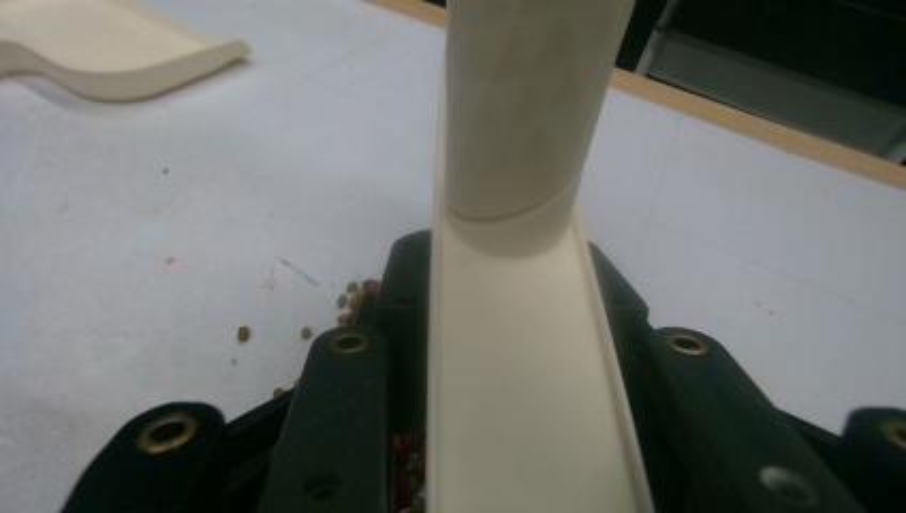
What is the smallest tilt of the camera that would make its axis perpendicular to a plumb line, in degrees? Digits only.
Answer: 46
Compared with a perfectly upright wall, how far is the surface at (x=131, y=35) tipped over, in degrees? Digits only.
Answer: 88
